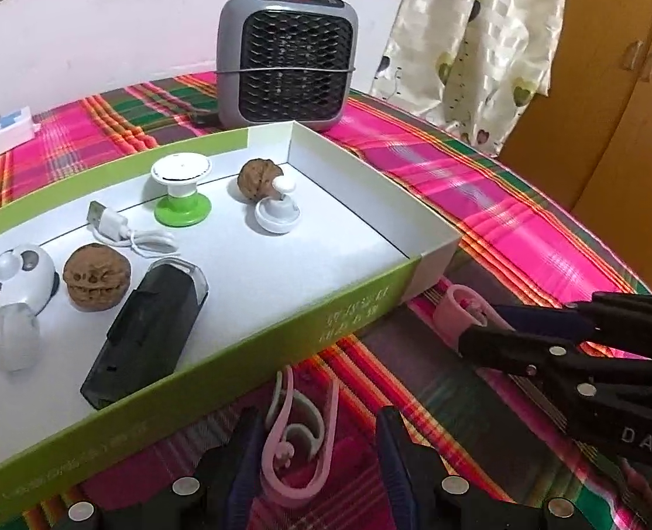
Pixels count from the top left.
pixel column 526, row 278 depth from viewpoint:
22.2cm
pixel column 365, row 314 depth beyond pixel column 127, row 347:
4.4cm
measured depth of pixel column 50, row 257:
14.3cm
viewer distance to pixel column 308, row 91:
28.0cm
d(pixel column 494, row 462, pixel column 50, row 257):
22.8cm
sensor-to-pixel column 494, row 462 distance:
12.2cm
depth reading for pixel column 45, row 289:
13.1cm
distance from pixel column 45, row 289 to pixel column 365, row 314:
15.0cm
